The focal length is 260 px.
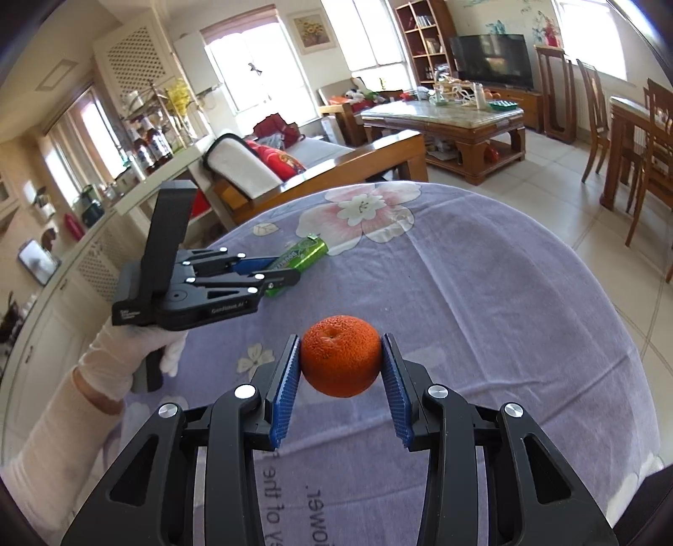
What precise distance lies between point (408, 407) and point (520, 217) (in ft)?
0.774

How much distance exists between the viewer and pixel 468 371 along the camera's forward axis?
0.142 meters

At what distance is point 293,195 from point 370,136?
6.385ft

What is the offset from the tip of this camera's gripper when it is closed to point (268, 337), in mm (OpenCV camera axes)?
(-60, 12, 87)

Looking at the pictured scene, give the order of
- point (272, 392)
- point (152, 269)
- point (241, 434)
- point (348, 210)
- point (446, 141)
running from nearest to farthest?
1. point (241, 434)
2. point (272, 392)
3. point (152, 269)
4. point (348, 210)
5. point (446, 141)

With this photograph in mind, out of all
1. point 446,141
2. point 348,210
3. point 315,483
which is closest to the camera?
point 315,483

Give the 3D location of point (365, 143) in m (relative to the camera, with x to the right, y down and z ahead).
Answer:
(0.314, -1.503, 2.541)

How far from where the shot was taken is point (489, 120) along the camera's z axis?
1232 mm

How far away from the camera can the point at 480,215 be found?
0.228 m

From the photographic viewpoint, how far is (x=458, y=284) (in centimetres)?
18.9

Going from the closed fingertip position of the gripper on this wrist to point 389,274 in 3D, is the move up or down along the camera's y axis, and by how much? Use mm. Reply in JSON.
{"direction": "up", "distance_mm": 42}

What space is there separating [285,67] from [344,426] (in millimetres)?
3719

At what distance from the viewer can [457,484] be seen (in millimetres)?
39

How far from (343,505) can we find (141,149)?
1258mm

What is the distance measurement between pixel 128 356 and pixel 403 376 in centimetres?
19.6

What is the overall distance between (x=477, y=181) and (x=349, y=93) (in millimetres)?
2241

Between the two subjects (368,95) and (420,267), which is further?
(368,95)

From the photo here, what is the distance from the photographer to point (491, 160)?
4.835 ft

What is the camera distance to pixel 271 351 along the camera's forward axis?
205 mm

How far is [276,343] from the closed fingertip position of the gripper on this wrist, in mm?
95

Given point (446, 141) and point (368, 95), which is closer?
point (446, 141)

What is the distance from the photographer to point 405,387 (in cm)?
7.8

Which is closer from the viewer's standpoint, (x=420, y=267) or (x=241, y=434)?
(x=241, y=434)

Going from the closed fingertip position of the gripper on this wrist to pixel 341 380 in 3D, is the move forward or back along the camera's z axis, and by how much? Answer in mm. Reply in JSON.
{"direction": "back", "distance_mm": 29}

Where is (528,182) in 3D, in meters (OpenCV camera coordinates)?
(1.339, -0.689, 1.356)

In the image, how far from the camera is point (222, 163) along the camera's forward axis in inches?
31.69

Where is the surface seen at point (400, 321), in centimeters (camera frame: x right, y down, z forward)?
(4.7, 2.9, 18.6)
